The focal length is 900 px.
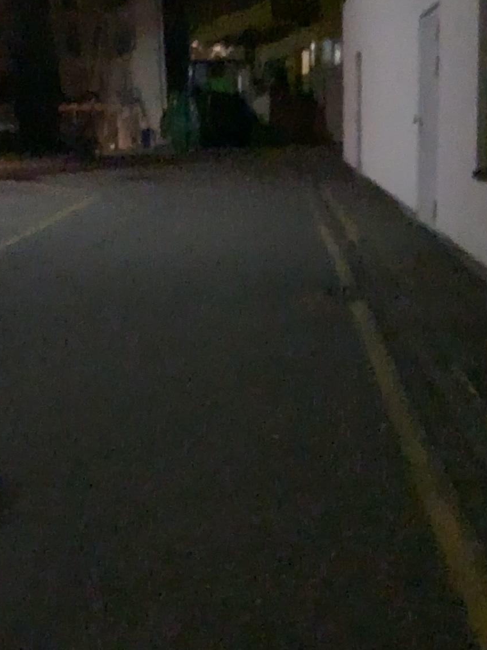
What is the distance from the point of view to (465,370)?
443 centimetres

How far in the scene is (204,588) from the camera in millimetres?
2611

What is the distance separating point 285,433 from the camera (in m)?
3.76

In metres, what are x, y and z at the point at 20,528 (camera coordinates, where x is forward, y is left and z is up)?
(2.97, 0.74, -0.67)

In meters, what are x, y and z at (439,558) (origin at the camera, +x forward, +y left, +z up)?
(2.74, -0.59, -0.70)

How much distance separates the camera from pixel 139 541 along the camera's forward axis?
2.88m

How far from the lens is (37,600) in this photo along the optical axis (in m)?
2.54

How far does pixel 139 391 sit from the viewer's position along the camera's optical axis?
4287mm

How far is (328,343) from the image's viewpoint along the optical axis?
16.1ft

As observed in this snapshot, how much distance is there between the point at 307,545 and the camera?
286 cm

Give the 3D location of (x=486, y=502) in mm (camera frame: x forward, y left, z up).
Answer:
(3151, -845, -616)

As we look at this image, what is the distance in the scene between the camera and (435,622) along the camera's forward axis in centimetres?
244
